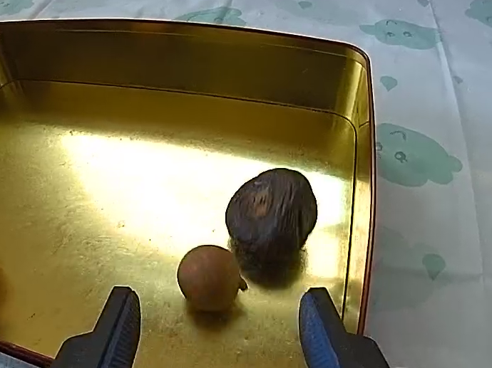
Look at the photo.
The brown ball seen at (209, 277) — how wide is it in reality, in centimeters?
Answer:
2.4 centimeters
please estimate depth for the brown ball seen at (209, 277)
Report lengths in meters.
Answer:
0.162 meters
